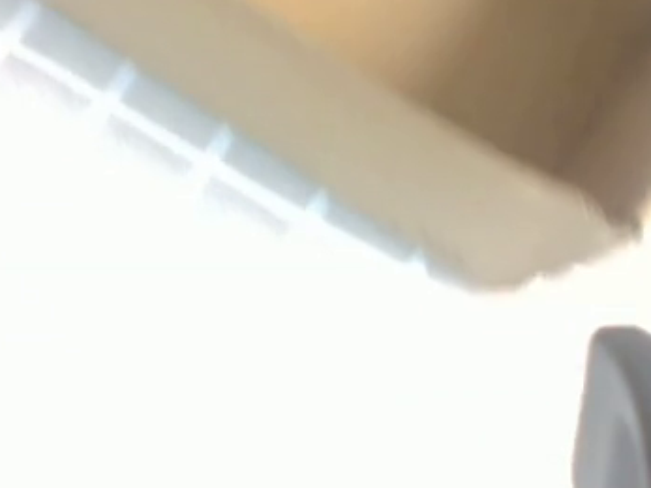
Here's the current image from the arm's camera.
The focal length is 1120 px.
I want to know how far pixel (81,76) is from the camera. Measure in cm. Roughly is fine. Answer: 45
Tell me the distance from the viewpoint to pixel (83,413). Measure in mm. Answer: 424
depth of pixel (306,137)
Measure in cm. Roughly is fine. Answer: 42
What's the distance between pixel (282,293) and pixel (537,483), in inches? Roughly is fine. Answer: 5
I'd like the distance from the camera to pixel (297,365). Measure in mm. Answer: 446
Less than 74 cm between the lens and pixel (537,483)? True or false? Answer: True.
